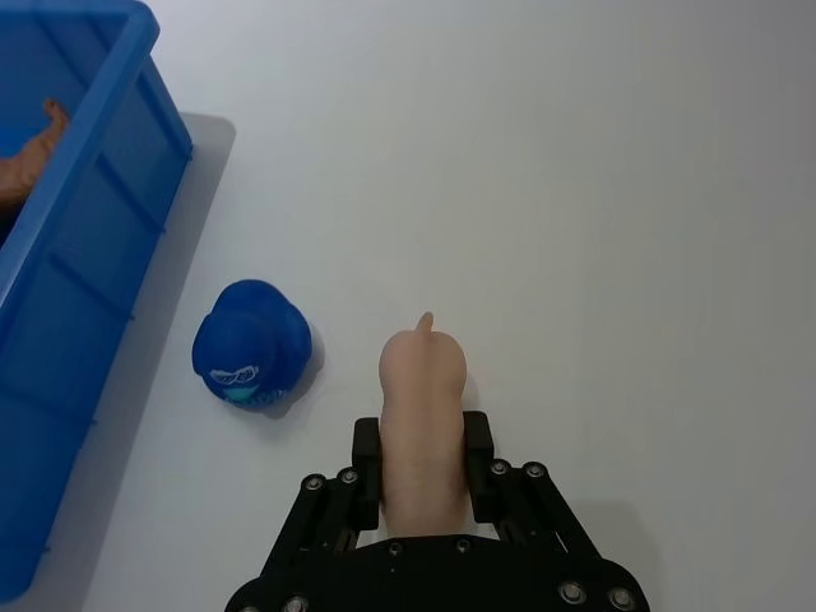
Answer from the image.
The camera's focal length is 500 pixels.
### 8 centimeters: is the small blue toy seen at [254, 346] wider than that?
No.

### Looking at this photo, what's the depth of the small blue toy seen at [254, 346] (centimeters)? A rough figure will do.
About 18 centimeters.

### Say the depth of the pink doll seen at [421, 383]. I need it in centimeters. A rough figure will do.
About 17 centimeters.

